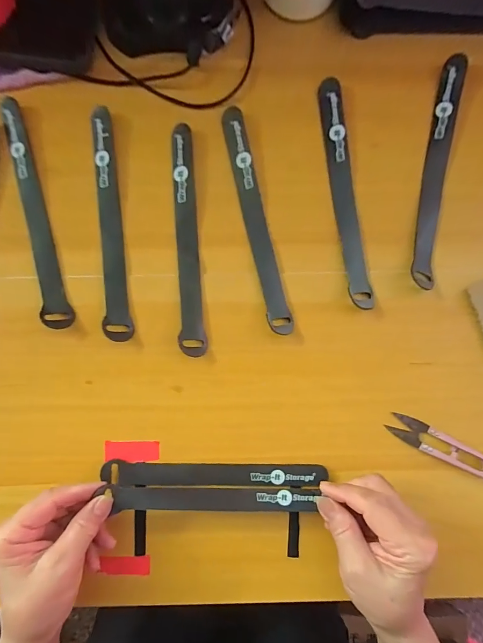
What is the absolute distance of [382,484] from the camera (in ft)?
0.867

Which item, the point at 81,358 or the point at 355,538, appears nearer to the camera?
the point at 355,538

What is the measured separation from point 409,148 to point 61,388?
1.219 ft

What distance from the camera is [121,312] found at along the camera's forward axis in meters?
0.312

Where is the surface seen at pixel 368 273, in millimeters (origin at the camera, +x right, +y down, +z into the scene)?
(110, -34, 342)

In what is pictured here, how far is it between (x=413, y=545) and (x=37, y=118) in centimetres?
45.7

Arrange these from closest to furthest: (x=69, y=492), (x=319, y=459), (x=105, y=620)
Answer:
(x=69, y=492) → (x=319, y=459) → (x=105, y=620)

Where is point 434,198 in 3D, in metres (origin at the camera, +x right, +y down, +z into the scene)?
(0.167, -0.097, 0.361)

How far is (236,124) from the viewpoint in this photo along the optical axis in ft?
1.171

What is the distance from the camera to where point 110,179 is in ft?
1.120

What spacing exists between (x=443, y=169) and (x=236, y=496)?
0.341 meters

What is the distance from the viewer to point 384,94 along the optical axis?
37.5cm

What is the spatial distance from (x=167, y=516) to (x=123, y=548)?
1.83 inches

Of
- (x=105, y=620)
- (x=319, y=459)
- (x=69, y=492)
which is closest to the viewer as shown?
(x=69, y=492)

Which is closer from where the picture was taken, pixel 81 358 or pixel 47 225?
pixel 81 358

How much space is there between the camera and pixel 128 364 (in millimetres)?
300

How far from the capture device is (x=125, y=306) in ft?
1.035

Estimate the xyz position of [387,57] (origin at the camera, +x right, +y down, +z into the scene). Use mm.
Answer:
(121, -214, 382)

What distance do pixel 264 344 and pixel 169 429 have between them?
113 mm

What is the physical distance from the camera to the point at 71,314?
0.311m

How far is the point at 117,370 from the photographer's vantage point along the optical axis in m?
0.298

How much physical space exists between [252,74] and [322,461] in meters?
0.344

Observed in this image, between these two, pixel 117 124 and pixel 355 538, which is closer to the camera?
pixel 355 538
